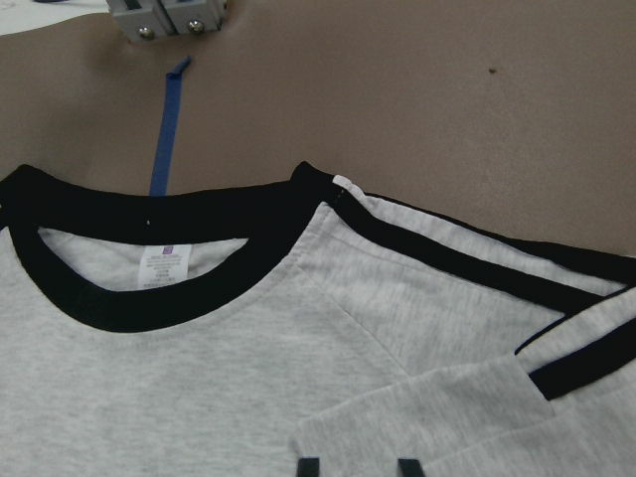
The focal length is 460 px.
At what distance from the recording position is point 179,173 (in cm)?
25.7

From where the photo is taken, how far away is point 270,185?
24.1 centimetres

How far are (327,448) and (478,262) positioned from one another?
10.3 centimetres

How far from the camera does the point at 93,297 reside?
23.1 centimetres

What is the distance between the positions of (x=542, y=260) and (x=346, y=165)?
0.343 ft

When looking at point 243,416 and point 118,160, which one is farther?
point 118,160

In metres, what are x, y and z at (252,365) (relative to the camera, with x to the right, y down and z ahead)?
(-0.030, 0.058, 0.207)

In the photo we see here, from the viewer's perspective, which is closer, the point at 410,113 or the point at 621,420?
the point at 621,420

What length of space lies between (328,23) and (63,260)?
0.206m

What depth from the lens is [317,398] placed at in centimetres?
19.8

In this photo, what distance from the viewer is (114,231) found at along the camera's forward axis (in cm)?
24.6

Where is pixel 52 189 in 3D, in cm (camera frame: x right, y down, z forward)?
(-15.0, -2.7, 25.8)

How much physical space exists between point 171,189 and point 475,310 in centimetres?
16.9

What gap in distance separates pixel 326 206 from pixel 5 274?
0.585 feet

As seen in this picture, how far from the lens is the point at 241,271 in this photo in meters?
0.225

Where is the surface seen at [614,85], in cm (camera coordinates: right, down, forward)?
(15.2, -7.8, 23.5)

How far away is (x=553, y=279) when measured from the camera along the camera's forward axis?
19.9 centimetres

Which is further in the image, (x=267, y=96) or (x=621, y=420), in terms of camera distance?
(x=267, y=96)

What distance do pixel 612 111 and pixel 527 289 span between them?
108mm

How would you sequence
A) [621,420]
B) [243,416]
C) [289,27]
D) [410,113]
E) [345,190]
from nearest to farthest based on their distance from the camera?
[621,420], [243,416], [345,190], [410,113], [289,27]

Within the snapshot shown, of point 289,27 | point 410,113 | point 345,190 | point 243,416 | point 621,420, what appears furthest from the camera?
point 289,27

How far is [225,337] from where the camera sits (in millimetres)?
214

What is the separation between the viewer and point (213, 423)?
0.200 metres
